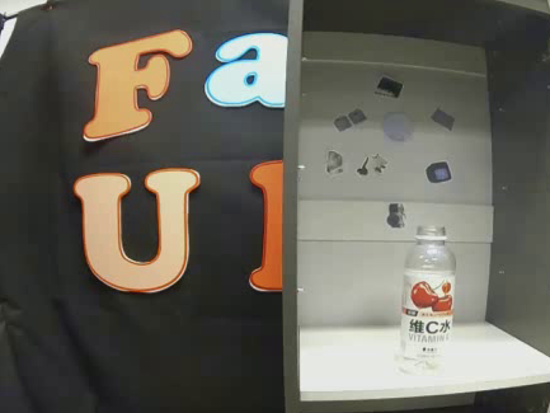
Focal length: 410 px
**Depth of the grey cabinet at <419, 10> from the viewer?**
54.1 centimeters.

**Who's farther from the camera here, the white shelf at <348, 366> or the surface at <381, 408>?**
The surface at <381, 408>.

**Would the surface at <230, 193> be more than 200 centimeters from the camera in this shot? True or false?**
False.

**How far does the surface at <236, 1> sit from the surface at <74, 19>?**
47.9 centimeters.

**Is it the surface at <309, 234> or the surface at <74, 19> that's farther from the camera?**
The surface at <74, 19>.

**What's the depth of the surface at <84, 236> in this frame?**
91.7 centimeters.

